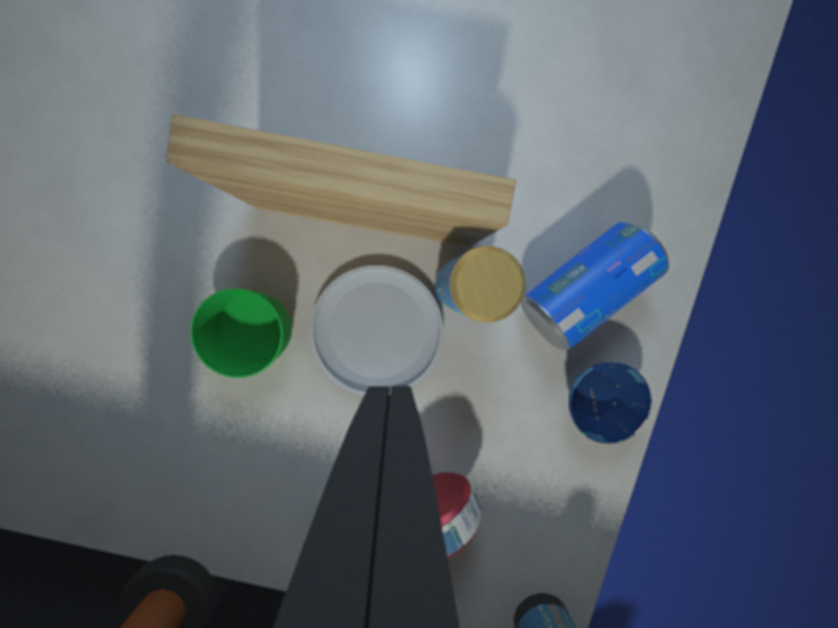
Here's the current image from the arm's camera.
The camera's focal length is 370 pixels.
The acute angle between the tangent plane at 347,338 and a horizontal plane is 0°.
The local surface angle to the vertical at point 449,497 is 0°.
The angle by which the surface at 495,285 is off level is 0°.
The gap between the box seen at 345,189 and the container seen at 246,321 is 7.8 cm.
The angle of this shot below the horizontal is 85°.
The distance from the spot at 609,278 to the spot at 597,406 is 15.2 cm.
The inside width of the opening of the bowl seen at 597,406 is 7.9 cm.
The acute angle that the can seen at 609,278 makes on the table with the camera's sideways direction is 38°.
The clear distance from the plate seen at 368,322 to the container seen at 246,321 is 1.9 cm.
